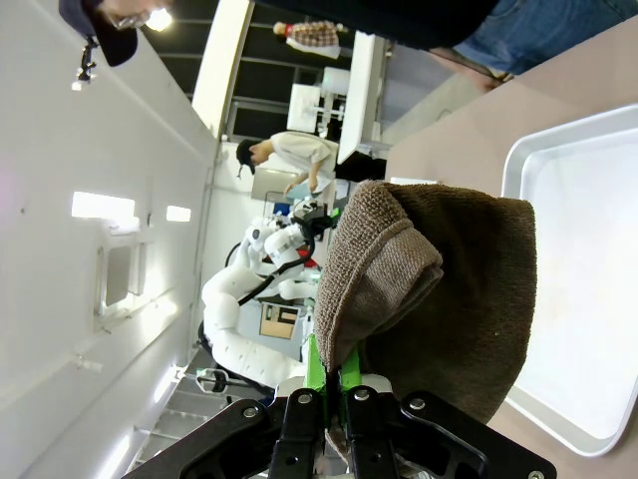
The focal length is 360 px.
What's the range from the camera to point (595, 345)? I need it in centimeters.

~30.2 cm.

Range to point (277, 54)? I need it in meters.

~6.185 m.

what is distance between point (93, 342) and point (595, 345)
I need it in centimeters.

~303.2 cm.

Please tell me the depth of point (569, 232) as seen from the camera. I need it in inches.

~14.7 in.

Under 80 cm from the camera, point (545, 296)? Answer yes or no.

Yes.

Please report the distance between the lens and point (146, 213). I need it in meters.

~3.382 m.

